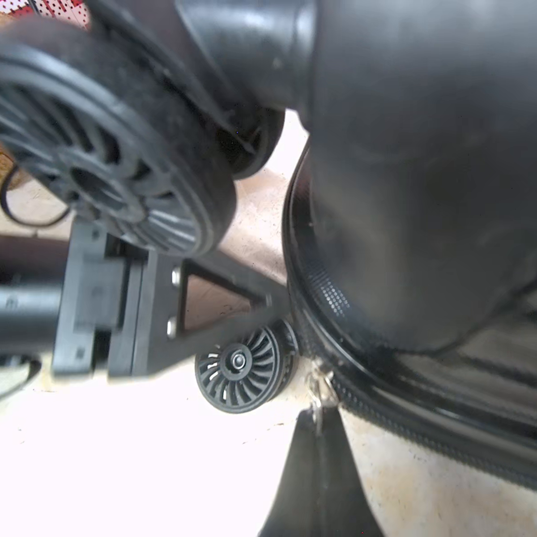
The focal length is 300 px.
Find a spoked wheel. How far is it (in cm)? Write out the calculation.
Location: (246, 372)
Edges: (201, 392), (296, 352)
Size in the image = sqrt((296 - 201)^2 + (392 - 352)^2) = 103 px
True size: about 6.6 cm
Distance from the camera = focal length * true size / size in the image = 300 * 6.6 / 103 = 19.2 cm
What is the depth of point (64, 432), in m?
0.20
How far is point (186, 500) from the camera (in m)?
0.18
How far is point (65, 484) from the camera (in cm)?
18.4
